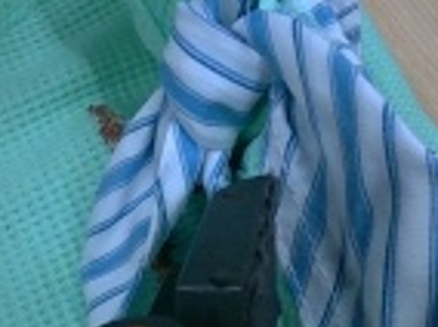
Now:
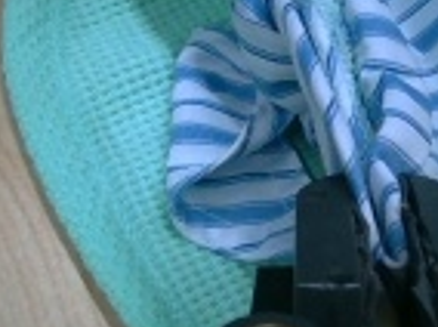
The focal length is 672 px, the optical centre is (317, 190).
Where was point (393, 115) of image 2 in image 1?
moved
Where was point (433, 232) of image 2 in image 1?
on the gripper
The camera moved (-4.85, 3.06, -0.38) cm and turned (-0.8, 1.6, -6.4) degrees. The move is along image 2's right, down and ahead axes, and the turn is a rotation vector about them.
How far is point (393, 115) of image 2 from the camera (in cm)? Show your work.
In image 1: it moved, so can't triangulate
Depth by eye: about 10.0 cm
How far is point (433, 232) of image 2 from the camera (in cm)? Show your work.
In image 1: it moves with the camera, so can't triangulate
Depth by eye: about 8.4 cm
